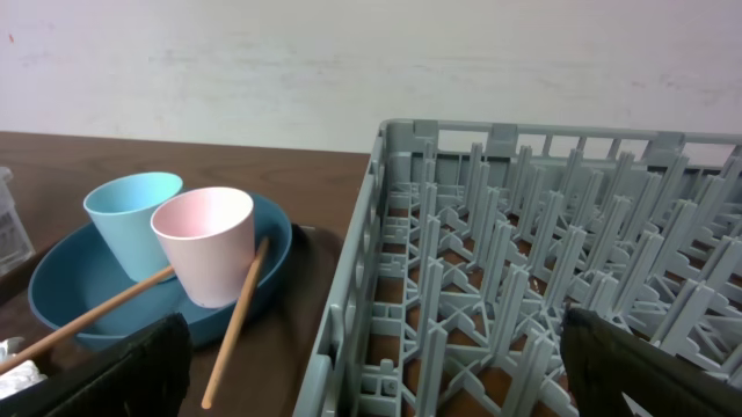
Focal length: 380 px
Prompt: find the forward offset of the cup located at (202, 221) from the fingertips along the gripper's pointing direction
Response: 21.9 cm ahead.

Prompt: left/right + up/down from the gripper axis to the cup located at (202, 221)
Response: It's 14.6 cm to the left and 7.7 cm down in the gripper's frame.

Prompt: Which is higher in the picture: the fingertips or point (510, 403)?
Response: The fingertips are higher in the picture.

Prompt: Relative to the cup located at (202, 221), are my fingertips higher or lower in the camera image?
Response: In the camera image, the fingertips appear lower than the cup located at (202, 221).

